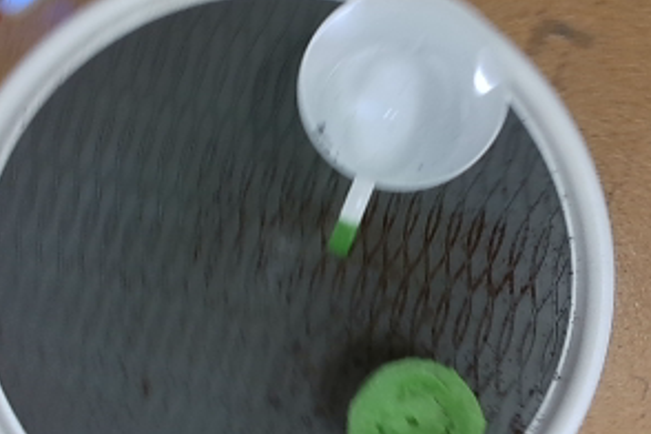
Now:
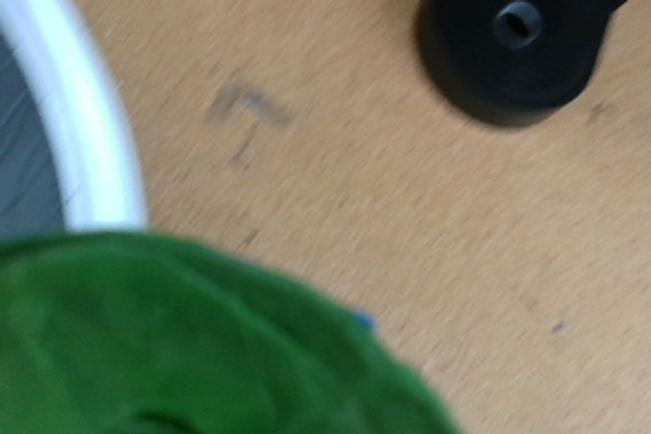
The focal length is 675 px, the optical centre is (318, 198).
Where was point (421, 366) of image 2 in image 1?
out of view
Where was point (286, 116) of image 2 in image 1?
[589, 36]
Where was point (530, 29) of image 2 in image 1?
out of view
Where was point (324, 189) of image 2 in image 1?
[629, 91]
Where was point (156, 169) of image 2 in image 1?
hidden
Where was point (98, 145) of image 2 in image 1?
[569, 143]
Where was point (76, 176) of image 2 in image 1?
[557, 162]
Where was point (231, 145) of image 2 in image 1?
[548, 71]
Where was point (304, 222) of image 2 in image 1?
[617, 122]
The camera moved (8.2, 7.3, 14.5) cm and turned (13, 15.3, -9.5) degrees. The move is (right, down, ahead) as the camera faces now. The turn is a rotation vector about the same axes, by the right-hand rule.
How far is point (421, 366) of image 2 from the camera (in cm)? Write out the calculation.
Match in image 1: out of view, so can't triangulate
Depth by eye: about 37.8 cm
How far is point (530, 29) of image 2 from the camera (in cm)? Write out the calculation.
Match in image 1: out of view, so can't triangulate
Depth by eye: about 42.9 cm
